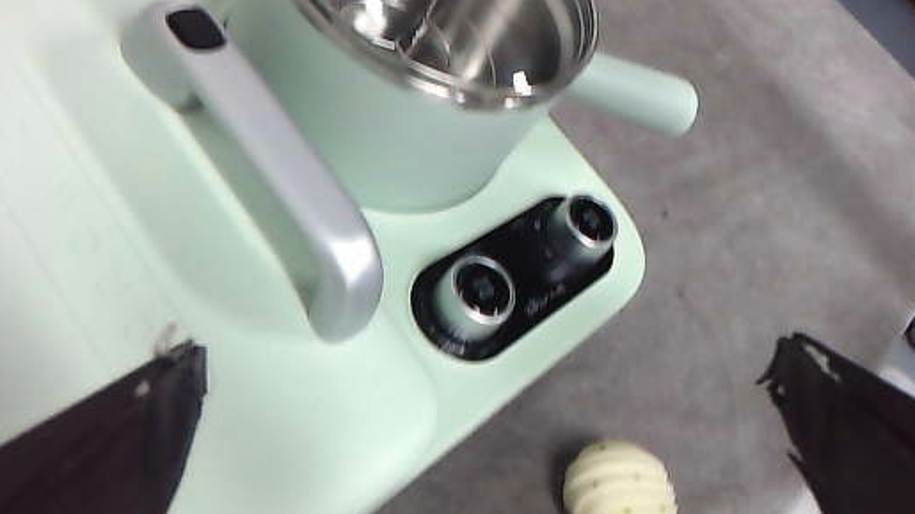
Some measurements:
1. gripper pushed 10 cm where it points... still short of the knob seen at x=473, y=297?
Yes.
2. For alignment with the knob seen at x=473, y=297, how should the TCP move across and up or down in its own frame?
Left: 1.0 cm / down: 10.3 cm.
